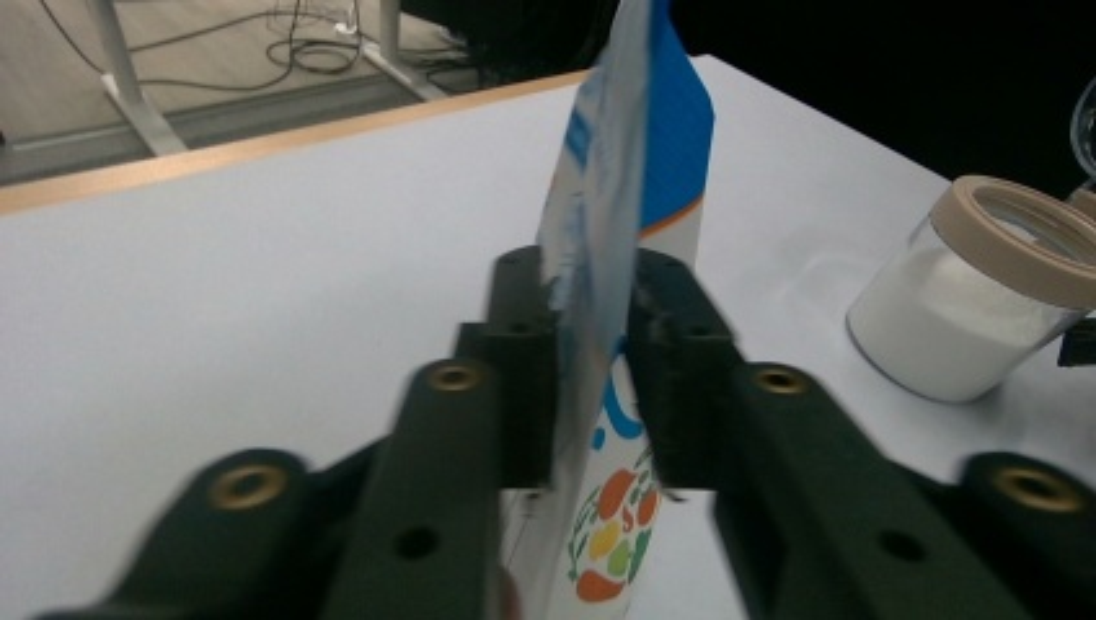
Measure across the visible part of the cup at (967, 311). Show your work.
Physical size ≈ 11.5 cm
Opposite edges: (907, 385), (1058, 202)
Size in the image = √((1058 - 907)² + (385 - 202)²) = 237 px
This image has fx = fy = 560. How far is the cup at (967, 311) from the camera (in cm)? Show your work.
Depth = focal length · physical size / size in the image = 560 · 11.5 / 237 = 27.2 cm
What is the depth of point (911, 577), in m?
0.047
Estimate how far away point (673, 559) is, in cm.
20.5
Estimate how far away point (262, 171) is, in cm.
31.5
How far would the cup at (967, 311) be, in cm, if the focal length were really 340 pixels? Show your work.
Depth = focal length · physical size / size in the image = 340 · 11.5 / 237 = 16.5 cm
